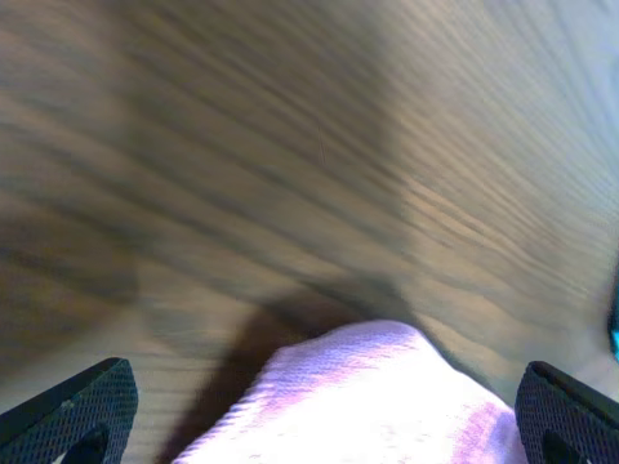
Question: At what distance from the camera does the point at (x=602, y=340) appear? Roughly is fine.
Answer: Maybe 378 millimetres.

Question: Report the depth value at the point at (x=206, y=101). Roughly is fine.
Answer: The point at (x=206, y=101) sits about 127 millimetres away.

Question: I'd like to know how much farther the point at (x=437, y=303) is than the point at (x=334, y=75) from where the camera is. Roughly is fine.
Answer: That's about 55 millimetres.

